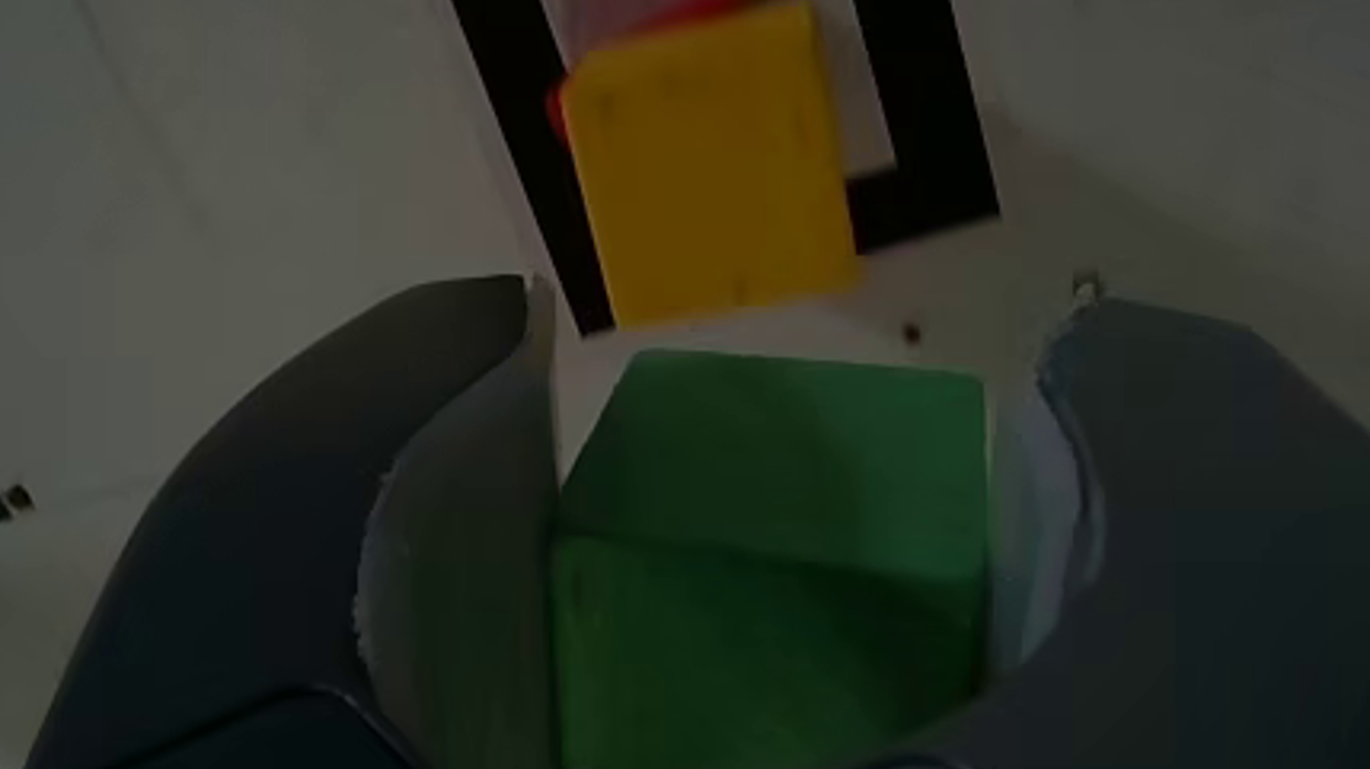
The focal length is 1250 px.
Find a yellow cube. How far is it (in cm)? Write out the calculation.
Pixel: (700, 122)
Edge pixels: (681, 28), (737, 307)
Apparent span = √((737 - 681)² + (307 - 28)²) = 285 px
Real span ≈ 5.2 cm
Depth = focal length × real span / apparent span = 1250 × 5.2 / 285 = 22.8 cm
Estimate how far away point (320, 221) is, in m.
0.29
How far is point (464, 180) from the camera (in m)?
0.28
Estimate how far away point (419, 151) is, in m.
0.28
